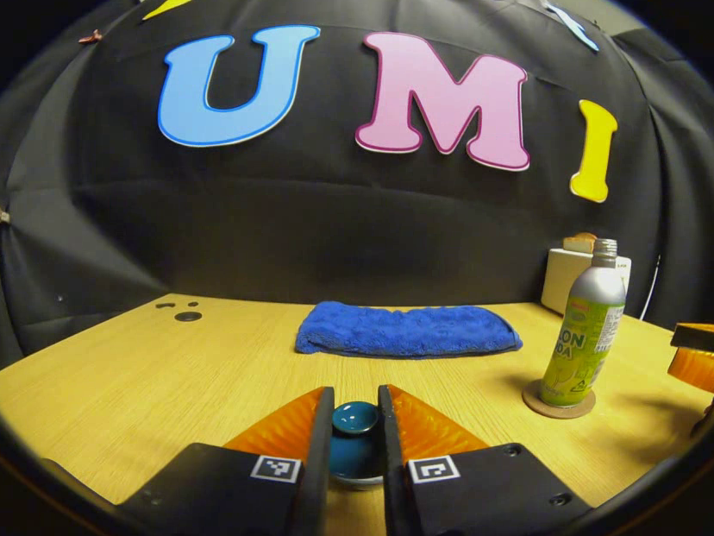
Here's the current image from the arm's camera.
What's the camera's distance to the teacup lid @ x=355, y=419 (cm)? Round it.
Its depth is about 11 cm.

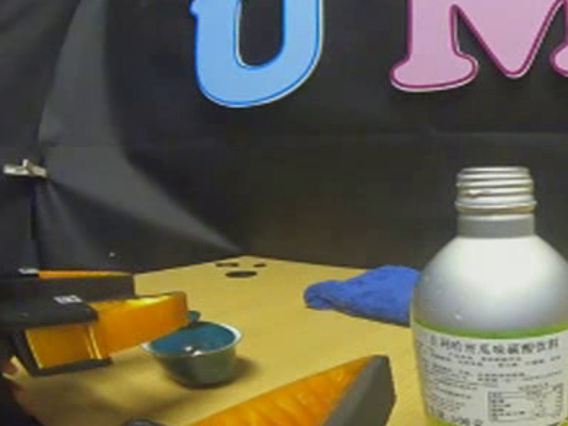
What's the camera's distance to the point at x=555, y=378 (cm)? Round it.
Its depth is about 15 cm.

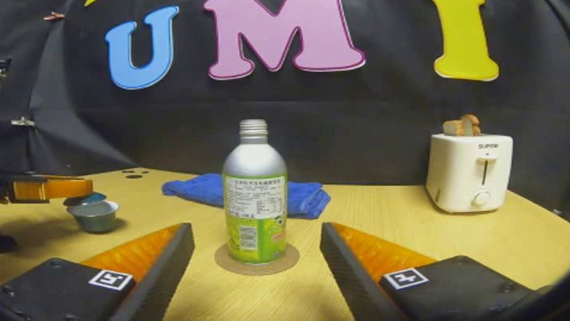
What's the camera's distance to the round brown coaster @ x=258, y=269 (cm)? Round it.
Its depth is about 24 cm.

